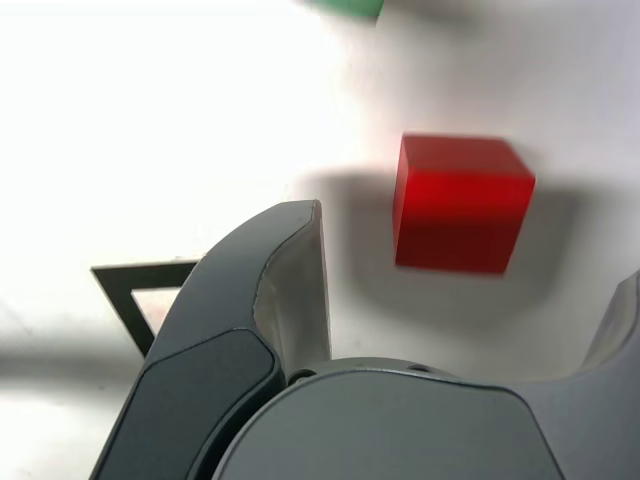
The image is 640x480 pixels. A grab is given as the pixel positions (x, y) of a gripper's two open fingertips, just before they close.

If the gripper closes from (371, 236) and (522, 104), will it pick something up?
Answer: Yes

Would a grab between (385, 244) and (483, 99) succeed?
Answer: Yes

